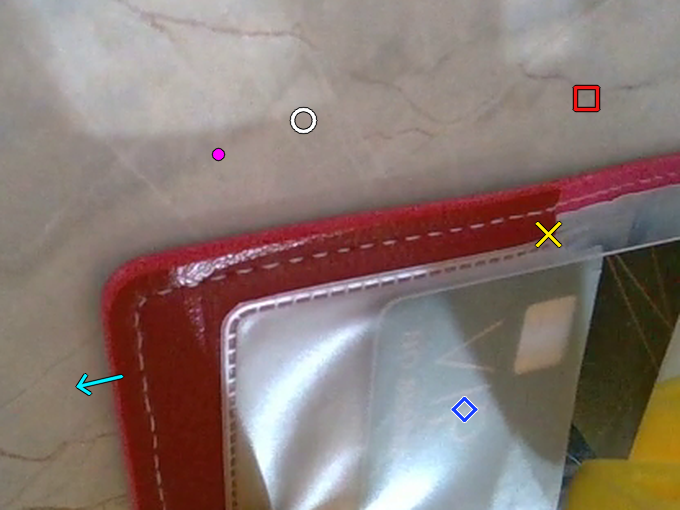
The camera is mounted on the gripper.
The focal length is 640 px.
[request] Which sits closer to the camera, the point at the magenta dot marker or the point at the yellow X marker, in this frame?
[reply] Looks like the point at the magenta dot marker.
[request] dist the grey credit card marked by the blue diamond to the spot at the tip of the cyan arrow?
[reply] 5.5 centimetres
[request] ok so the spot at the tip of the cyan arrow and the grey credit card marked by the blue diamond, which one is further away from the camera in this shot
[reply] The grey credit card marked by the blue diamond, it's more distant.
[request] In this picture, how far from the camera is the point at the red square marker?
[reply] About 8.9 centimetres.
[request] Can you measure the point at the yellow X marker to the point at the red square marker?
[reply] Roughly 1.8 centimetres in a straight line.
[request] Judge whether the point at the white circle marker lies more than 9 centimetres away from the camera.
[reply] No.
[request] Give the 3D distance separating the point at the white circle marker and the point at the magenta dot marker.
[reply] I'd say 1.0 centimetres.
